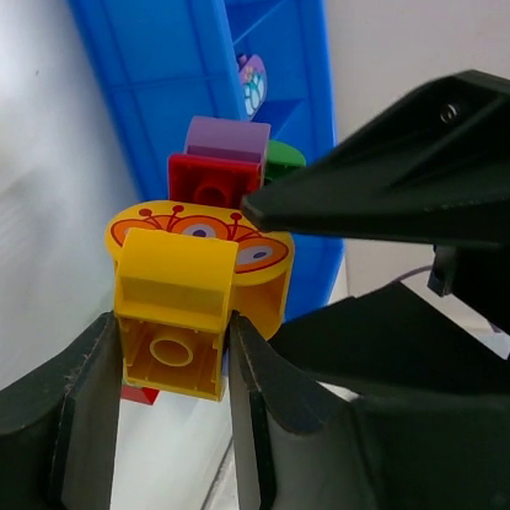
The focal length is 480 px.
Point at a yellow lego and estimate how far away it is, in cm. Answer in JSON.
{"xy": [183, 277], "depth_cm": 13.1}
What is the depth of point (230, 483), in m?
0.48
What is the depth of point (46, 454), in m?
0.07
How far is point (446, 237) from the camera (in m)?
0.13
